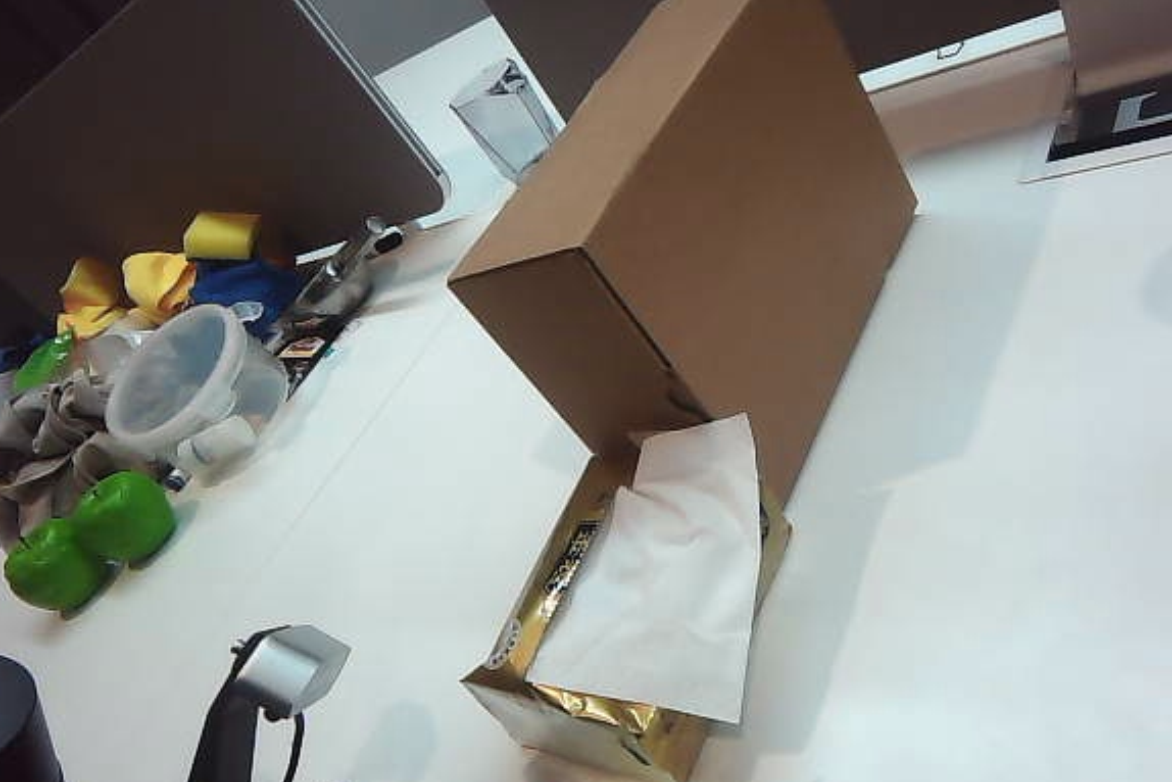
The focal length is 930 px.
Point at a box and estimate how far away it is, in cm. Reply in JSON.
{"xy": [680, 270], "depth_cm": 39.4}
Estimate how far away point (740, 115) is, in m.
0.428
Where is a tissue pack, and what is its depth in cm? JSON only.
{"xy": [640, 740], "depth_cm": 35.2}
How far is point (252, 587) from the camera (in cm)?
70.7
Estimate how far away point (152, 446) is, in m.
0.888
